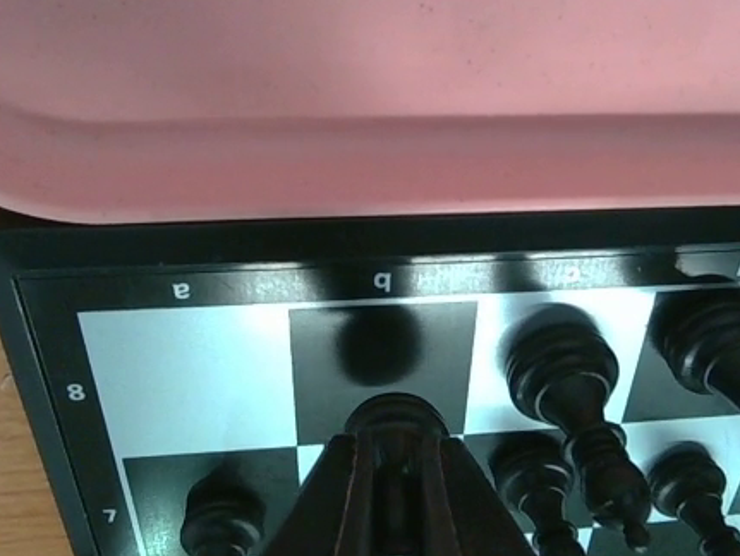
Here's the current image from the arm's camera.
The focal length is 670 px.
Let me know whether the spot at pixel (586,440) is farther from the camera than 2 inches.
yes
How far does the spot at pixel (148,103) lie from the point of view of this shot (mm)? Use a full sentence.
Measured from the camera, the spot at pixel (148,103) is 103 millimetres away.
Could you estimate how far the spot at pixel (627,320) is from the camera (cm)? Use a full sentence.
The distance between the lens and the spot at pixel (627,320) is 11.8 centimetres.
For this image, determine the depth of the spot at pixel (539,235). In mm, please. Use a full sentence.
In this image, the depth of the spot at pixel (539,235) is roughly 107 millimetres.
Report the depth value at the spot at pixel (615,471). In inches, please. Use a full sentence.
In camera coordinates, the spot at pixel (615,471) has a depth of 3.8 inches.
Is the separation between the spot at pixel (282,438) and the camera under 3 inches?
no
